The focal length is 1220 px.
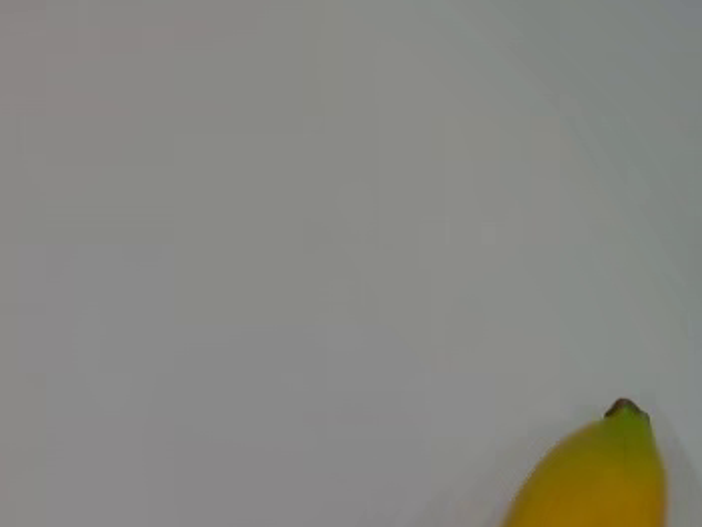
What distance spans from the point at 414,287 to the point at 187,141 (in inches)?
4.08

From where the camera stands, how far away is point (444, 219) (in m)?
0.371

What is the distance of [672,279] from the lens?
1.134 feet

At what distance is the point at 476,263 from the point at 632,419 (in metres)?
0.087

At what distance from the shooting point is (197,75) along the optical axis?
1.422ft

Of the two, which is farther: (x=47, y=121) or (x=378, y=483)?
(x=47, y=121)

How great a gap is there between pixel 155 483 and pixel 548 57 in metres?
0.206

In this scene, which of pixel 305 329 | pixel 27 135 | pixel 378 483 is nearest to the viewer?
pixel 378 483

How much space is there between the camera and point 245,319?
0.350 metres

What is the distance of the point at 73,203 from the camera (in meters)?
0.392

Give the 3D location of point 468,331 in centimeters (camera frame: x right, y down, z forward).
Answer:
(3.3, 1.9, 33.9)

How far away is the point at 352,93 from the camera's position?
16.50 inches

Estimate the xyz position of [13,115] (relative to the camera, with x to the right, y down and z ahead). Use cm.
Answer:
(-11.6, -5.1, 42.7)

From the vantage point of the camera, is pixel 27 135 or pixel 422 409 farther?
pixel 27 135

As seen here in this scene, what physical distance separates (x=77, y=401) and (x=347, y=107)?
0.460 feet

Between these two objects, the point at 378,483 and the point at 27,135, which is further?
the point at 27,135

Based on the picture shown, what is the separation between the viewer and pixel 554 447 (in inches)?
11.30

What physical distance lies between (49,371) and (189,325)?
0.039 metres

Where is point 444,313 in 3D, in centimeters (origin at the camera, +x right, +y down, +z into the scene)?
(2.6, 1.4, 34.4)

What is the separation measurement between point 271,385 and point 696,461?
11.2cm

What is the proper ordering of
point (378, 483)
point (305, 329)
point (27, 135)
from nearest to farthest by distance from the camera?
point (378, 483)
point (305, 329)
point (27, 135)

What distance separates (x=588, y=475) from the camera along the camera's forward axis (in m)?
0.269

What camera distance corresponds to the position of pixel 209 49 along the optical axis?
44.4 centimetres
